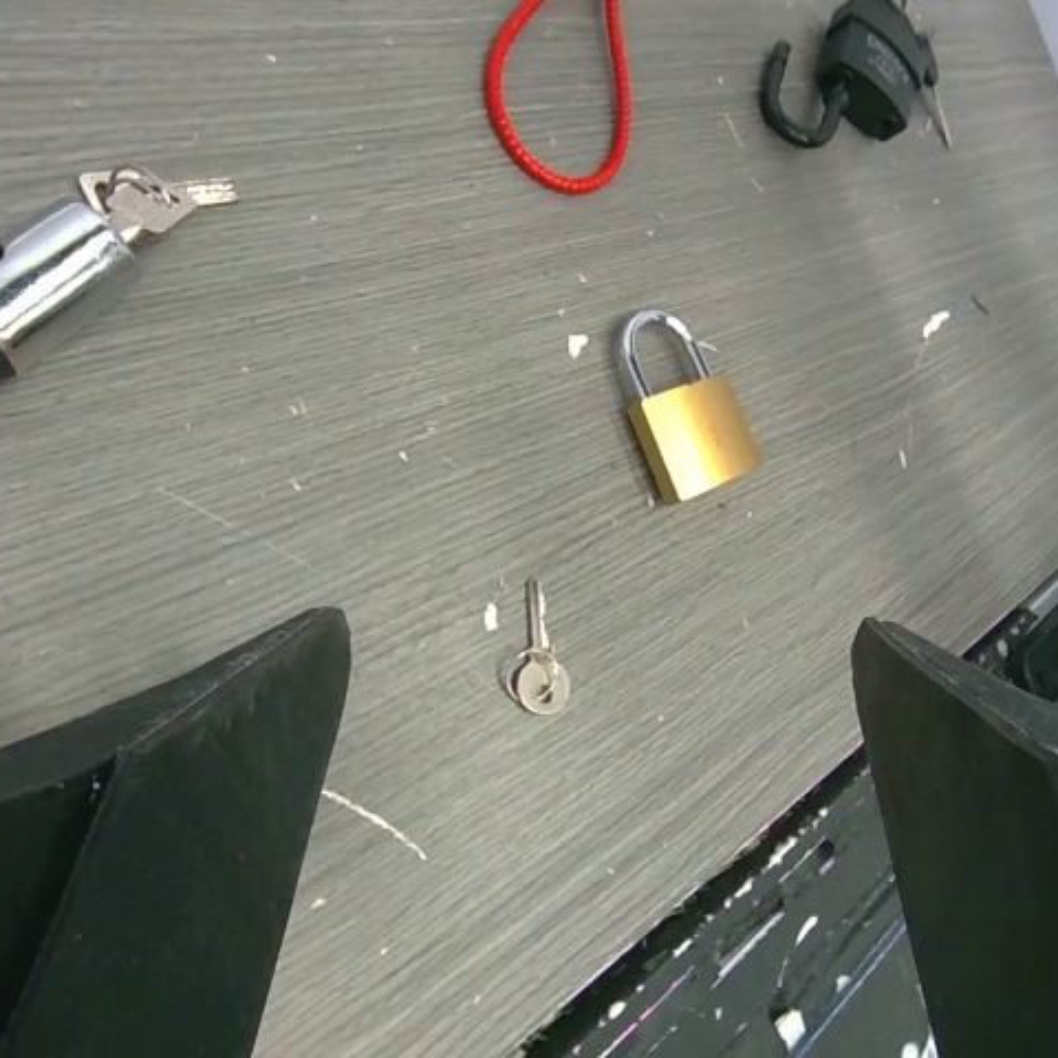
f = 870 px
- real length of the brass padlock (mm): 75
- range to the black lock at (878, 60) (mm): 426
- farther one between the silver shackle at (646, 318) and the small black hook at (803, 137): small black hook
